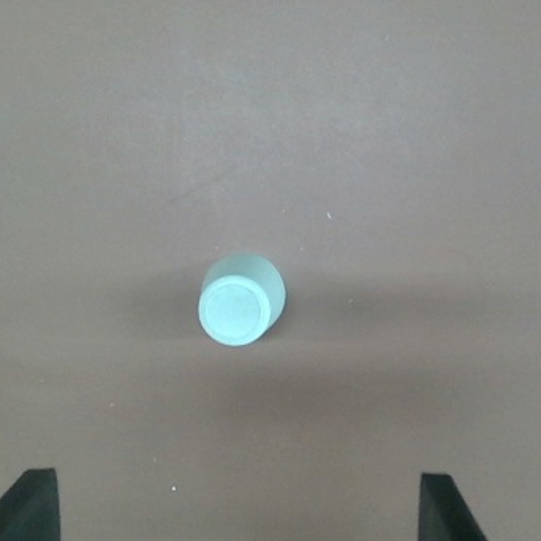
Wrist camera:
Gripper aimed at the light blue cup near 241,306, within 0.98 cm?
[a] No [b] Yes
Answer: [a] No
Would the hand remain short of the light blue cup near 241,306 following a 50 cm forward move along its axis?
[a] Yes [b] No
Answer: [b] No
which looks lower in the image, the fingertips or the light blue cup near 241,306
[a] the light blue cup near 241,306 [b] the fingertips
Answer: [b] the fingertips
